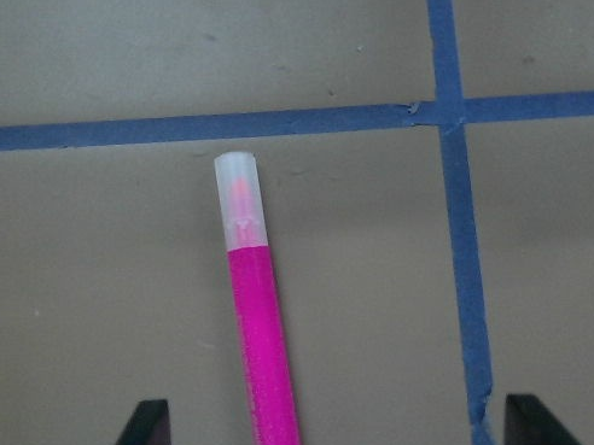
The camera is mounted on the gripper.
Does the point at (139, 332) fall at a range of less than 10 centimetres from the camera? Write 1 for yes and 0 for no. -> 0
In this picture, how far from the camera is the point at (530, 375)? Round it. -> roughly 20 centimetres
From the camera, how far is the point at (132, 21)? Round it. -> roughly 23 centimetres
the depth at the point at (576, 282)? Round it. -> roughly 21 centimetres
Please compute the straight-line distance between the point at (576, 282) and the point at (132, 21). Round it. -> roughly 20 centimetres
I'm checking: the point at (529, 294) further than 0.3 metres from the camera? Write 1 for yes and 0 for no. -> 0
